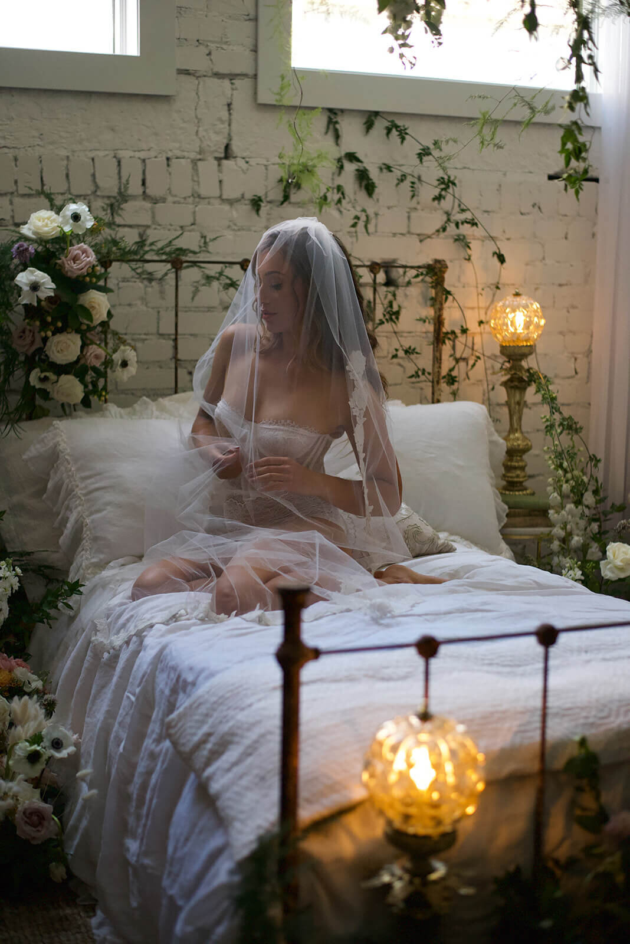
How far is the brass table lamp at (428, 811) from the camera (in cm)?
111.0
